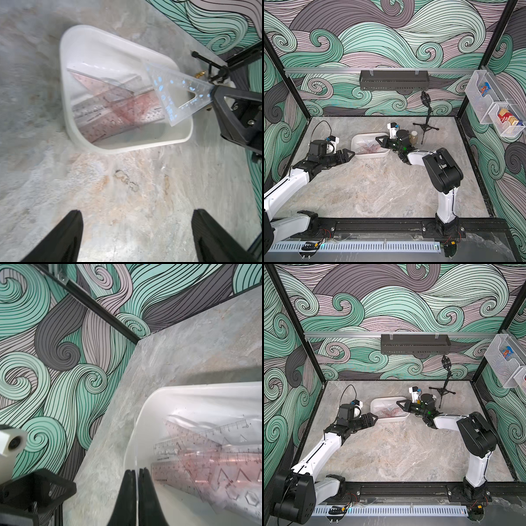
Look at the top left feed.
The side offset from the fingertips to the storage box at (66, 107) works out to 7.6 cm to the left.
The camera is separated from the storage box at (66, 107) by 15.8 cm.
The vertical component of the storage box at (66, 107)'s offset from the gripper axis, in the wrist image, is 4.0 cm up.
